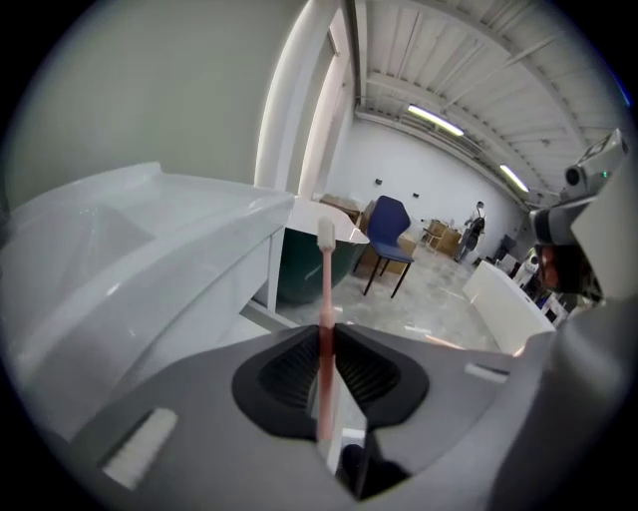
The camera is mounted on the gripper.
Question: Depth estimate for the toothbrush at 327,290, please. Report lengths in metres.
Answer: 0.115 metres

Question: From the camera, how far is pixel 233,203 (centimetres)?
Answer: 21.4 centimetres

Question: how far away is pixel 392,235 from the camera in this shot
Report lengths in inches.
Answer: 54.9 inches

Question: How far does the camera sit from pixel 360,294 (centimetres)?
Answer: 129.7 centimetres

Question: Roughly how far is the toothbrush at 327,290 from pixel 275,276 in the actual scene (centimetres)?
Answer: 20.5 centimetres

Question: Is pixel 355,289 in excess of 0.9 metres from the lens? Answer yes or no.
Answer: Yes

